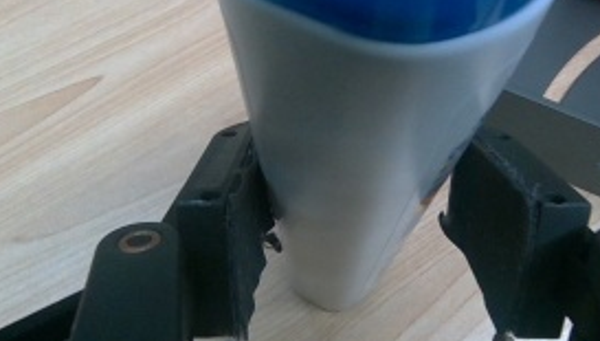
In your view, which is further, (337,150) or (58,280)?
(58,280)

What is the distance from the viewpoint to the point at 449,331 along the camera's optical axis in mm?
166

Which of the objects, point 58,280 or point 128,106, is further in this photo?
point 128,106

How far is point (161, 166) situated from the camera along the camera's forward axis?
194 mm

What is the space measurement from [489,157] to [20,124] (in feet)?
0.63

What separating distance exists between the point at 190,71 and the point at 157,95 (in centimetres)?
1.8

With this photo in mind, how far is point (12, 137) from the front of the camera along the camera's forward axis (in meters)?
0.20

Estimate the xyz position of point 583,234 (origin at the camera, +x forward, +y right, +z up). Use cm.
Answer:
(7.4, 4.5, -1.0)

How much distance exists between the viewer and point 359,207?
8.3 cm

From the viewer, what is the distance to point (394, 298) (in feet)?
0.56

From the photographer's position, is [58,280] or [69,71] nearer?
[58,280]

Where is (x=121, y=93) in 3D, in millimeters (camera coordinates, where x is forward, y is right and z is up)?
(208, -77, 34)

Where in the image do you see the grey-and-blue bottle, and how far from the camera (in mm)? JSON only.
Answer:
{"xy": [346, 122], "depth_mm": 63}

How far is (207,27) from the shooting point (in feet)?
0.73

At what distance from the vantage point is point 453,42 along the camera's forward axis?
6.1 cm

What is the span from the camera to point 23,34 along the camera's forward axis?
0.22m

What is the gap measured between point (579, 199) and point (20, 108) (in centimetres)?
21.3
